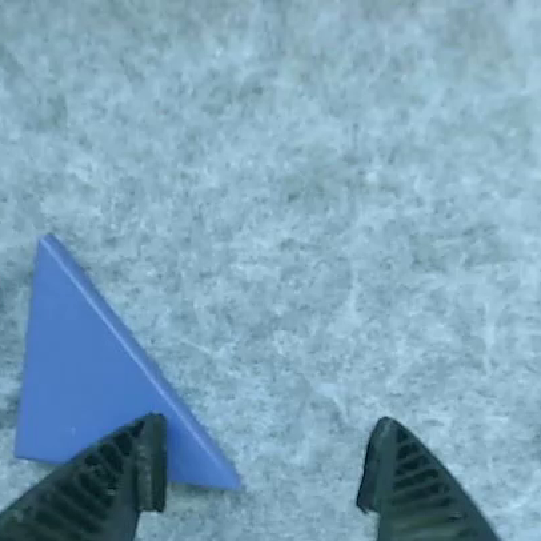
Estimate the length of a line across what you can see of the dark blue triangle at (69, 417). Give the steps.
True size: about 3.6 cm
Endpoints: (19, 457), (148, 357)
Size in the image = sqrt((148 - 19)^2 + (457 - 357)^2) = 163 px
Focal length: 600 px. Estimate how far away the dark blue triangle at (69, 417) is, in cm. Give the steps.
Depth = focal length * true size / size in the image = 600 * 3.6 / 163 = 13.3 cm
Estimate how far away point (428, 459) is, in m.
0.11
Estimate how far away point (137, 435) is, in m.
0.12
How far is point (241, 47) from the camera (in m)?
0.12
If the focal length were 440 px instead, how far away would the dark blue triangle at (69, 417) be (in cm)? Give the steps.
Depth = focal length * true size / size in the image = 440 * 3.6 / 163 = 9.7 cm
